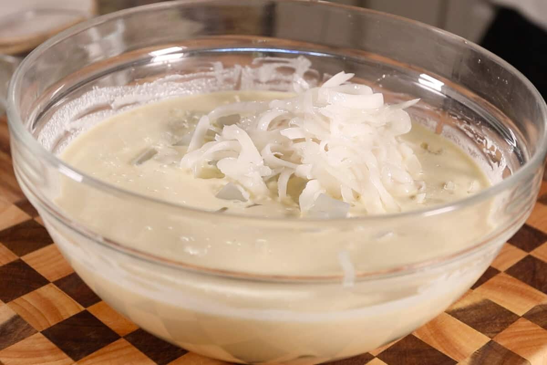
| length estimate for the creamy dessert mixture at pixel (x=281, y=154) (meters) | 0.197 |
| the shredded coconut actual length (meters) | 0.107 |
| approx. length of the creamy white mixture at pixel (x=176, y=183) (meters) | 0.211 |
